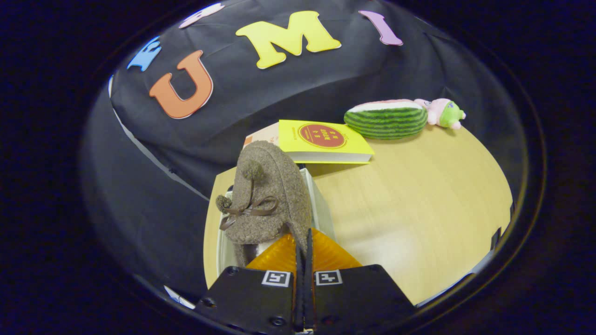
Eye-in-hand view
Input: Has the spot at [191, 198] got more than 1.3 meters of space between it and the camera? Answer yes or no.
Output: No
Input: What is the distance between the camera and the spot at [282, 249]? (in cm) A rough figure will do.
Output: 10 centimeters
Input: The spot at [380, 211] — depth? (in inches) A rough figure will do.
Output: 12 inches
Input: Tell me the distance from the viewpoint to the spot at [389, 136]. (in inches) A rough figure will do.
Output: 16 inches
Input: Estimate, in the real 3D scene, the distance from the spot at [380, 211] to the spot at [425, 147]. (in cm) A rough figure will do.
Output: 31 centimeters
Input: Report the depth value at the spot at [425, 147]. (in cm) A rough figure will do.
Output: 37 centimeters
